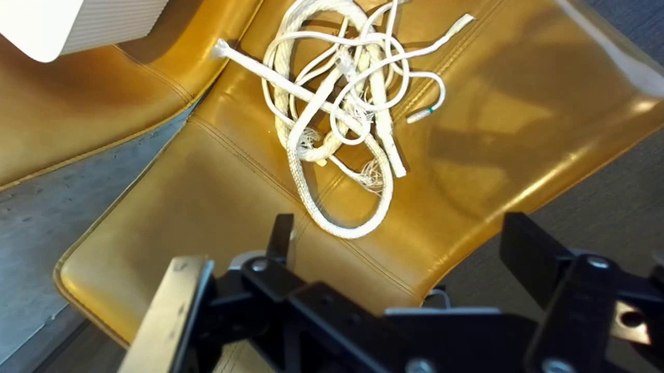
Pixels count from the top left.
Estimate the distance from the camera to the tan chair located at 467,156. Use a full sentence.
The range from the camera to the tan chair located at 467,156 is 0.496 m.

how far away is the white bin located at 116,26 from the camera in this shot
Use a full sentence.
The white bin located at 116,26 lies at roughly 0.406 m from the camera.

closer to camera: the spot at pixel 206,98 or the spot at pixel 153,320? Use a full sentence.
From the camera's viewpoint, the closer of the spot at pixel 206,98 and the spot at pixel 153,320 is the spot at pixel 153,320.

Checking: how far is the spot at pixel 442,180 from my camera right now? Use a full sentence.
The range from the camera to the spot at pixel 442,180 is 0.514 m.

